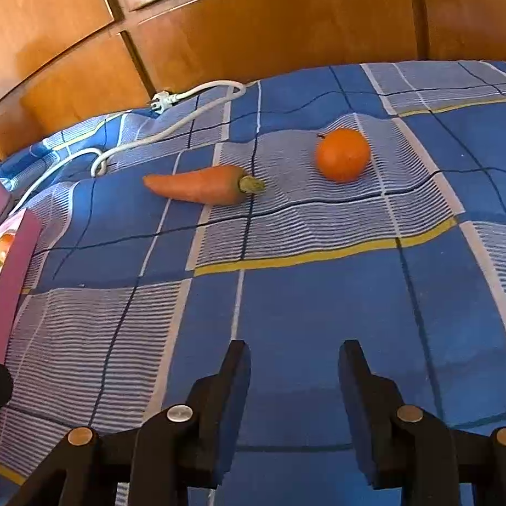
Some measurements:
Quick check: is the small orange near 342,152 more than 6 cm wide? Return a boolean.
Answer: False
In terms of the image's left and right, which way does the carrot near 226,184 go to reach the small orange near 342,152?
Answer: Right
